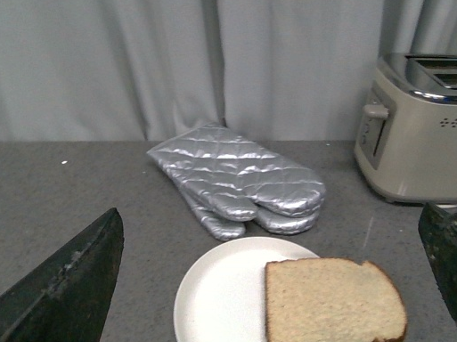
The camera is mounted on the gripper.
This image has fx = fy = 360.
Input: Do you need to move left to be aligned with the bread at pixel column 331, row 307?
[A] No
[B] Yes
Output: A
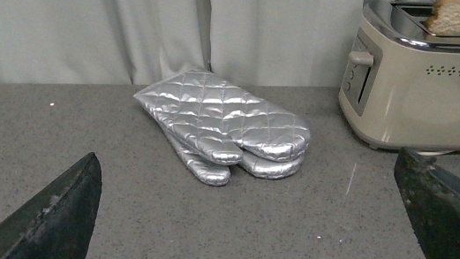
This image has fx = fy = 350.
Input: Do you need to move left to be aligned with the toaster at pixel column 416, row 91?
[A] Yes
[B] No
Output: B
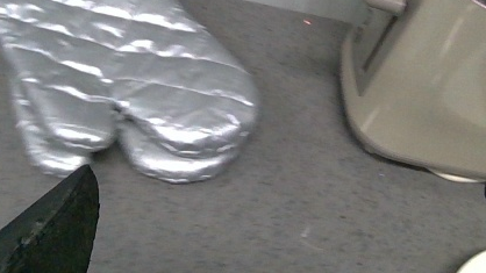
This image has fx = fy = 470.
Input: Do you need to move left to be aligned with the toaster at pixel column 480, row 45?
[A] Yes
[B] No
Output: B
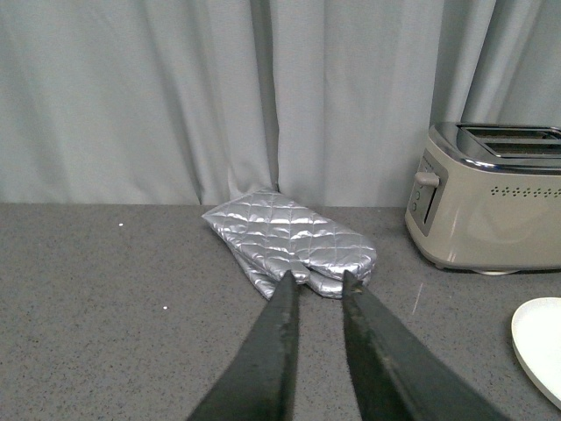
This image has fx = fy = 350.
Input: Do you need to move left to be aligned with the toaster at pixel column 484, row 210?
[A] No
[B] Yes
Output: A
